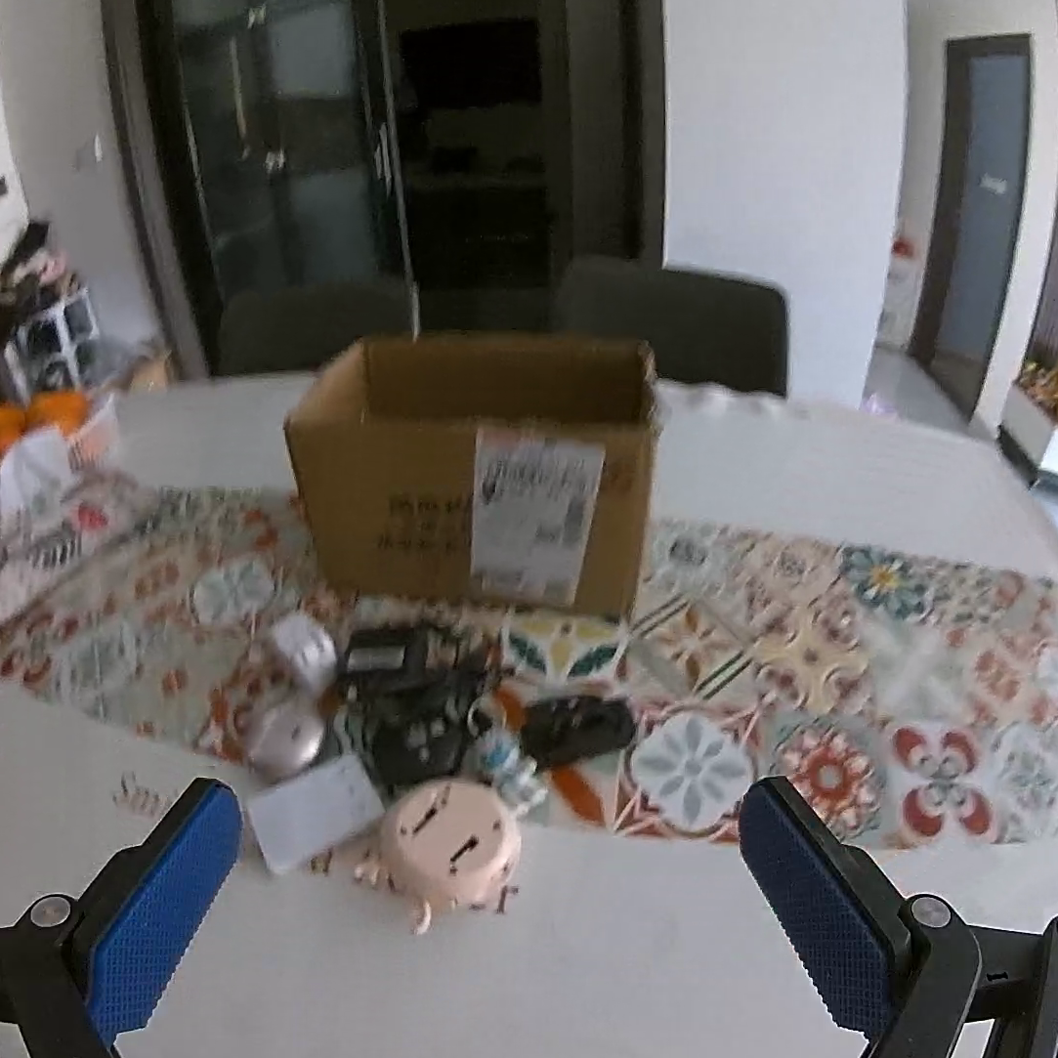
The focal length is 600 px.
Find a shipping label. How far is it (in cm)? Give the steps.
Location: (537, 515)
Opposite edges: (472, 509), (591, 528)
Apparent size = √((591 − 472)² + (528 − 509)²) = 121 px
True size ≈ 7.7 cm
Distance = focal length × true size / apparent size = 600 × 7.7 / 121 = 38.2 cm
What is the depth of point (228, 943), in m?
0.277
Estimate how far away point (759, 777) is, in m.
0.332
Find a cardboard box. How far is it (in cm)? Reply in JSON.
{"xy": [472, 486], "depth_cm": 36.9}
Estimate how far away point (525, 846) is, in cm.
31.5
